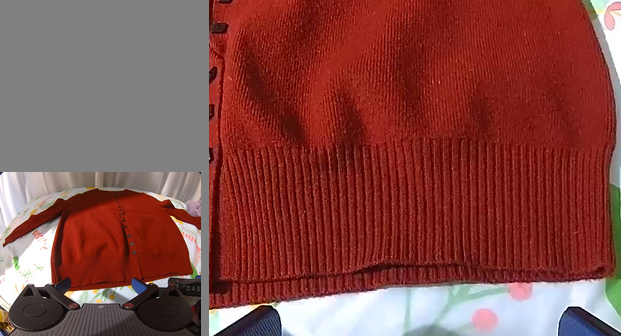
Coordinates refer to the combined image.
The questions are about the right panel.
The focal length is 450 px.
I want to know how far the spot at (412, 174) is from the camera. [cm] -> 20.4 centimeters.
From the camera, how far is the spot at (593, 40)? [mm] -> 231 millimeters.
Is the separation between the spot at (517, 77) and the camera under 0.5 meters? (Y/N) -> Y.
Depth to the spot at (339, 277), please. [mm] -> 186 millimeters.
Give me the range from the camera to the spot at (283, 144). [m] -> 0.204 meters.
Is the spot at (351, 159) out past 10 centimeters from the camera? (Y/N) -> Y.
